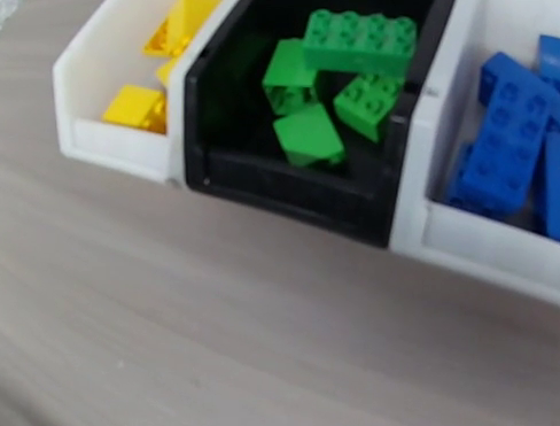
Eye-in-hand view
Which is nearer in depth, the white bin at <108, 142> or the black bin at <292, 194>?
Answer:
The black bin
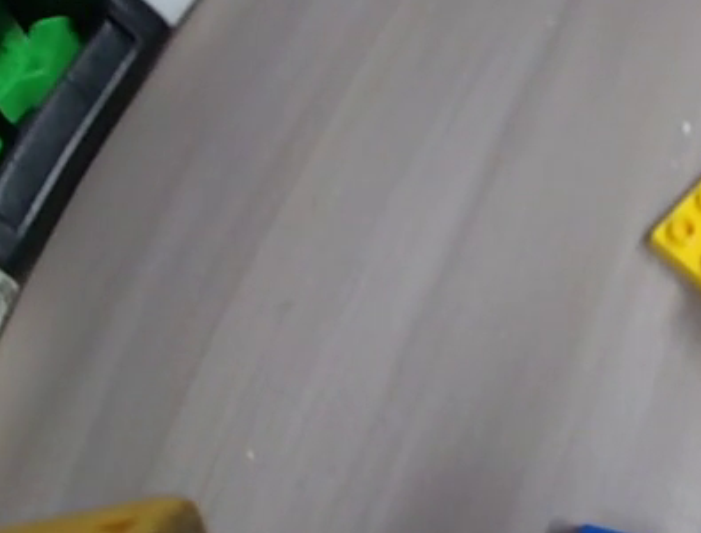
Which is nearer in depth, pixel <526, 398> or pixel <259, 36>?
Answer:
Pixel <526, 398>
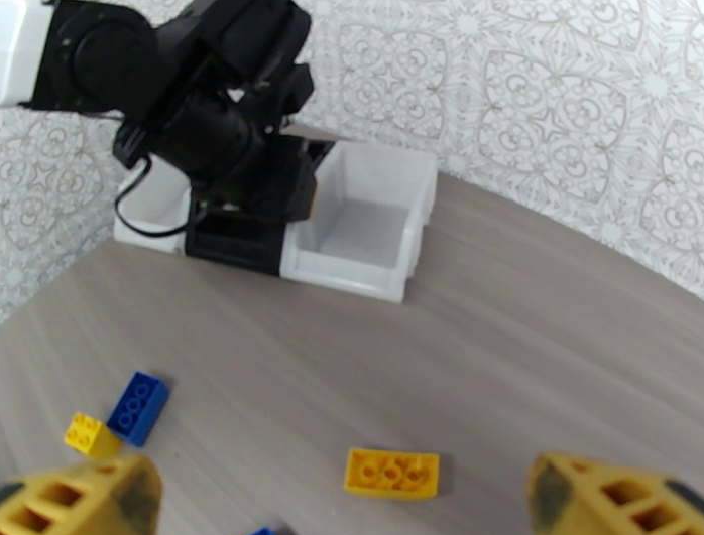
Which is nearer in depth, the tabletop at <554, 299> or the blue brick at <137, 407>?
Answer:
The blue brick
